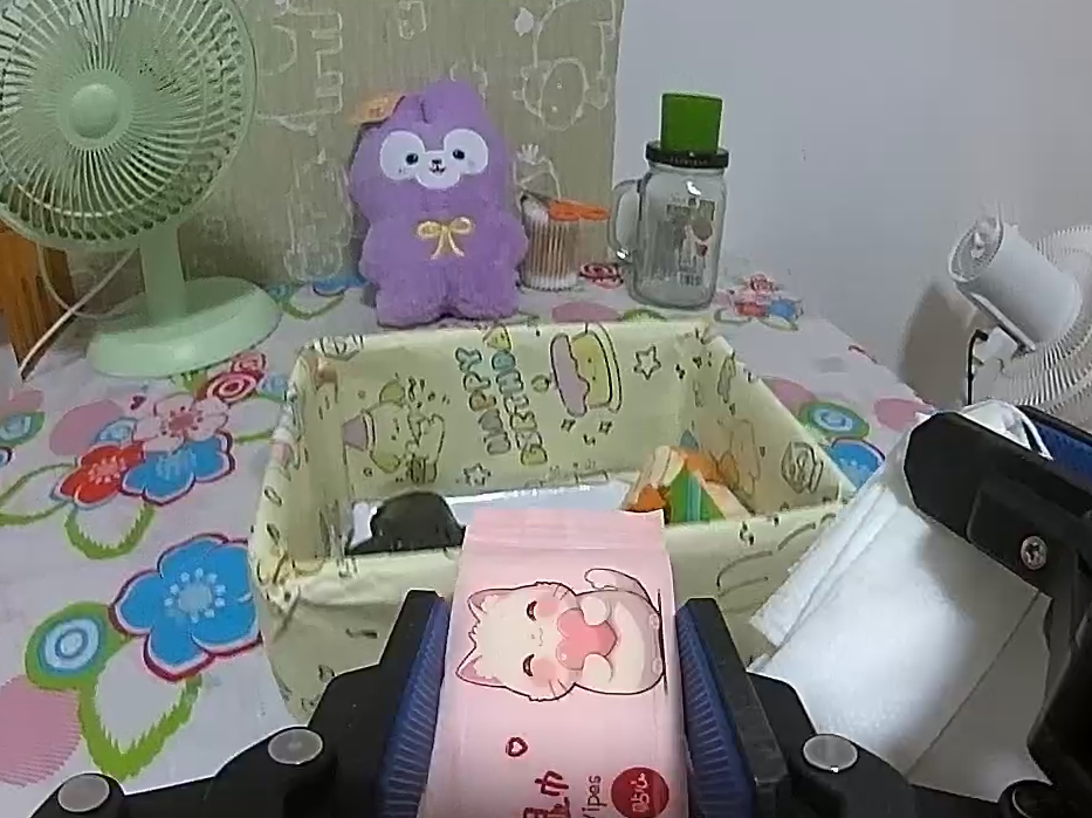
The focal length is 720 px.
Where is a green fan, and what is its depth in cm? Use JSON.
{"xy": [109, 81], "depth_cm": 34.2}
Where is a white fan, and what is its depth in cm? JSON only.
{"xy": [1077, 309], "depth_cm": 66.7}
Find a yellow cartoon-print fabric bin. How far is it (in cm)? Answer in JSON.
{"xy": [512, 404], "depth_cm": 33.7}
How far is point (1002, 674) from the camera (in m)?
0.103
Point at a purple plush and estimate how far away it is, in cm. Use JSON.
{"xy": [427, 181], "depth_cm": 54.9}
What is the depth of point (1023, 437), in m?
0.115
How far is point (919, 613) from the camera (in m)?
0.120
